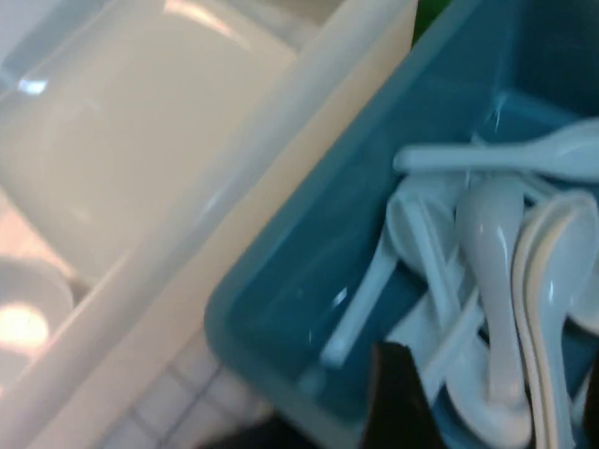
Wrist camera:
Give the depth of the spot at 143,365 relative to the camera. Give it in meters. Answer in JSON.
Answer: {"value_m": 0.325}
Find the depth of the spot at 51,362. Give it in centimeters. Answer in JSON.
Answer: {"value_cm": 23.7}
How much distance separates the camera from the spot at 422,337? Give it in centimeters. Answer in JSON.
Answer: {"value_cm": 32.6}
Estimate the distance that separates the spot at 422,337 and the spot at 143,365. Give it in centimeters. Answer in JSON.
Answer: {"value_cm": 16.2}
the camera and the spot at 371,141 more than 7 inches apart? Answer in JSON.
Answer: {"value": true}
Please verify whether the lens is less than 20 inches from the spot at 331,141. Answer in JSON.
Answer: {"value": true}
